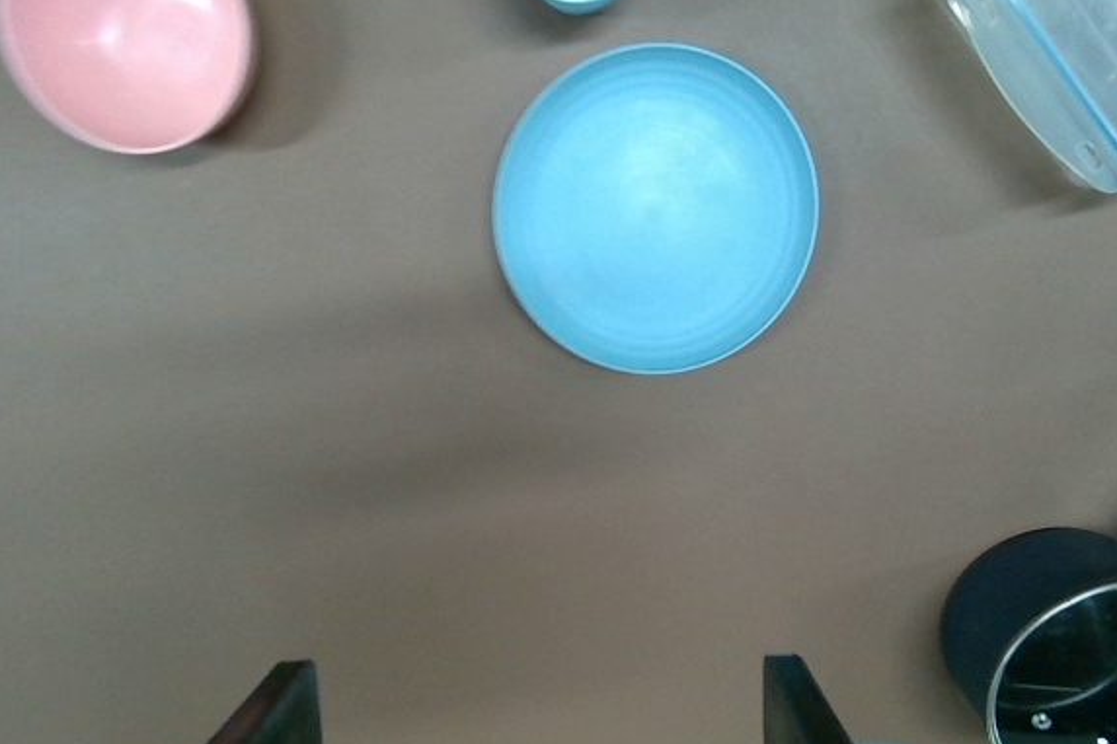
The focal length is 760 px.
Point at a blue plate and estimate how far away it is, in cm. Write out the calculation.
Position in the image: (655, 193)
Opposite edges: (655, 45), (655, 372)
Size in pixels = 372 - 45 = 327 px
Actual size ~ 20.4 cm
Distance from the camera = focal length * actual size / size in pixels = 760 * 20.4 / 327 = 47.4 cm
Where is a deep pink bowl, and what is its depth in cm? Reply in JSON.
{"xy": [123, 28], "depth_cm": 45.1}
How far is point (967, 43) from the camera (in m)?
0.461
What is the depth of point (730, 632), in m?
0.564
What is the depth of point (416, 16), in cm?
46.0
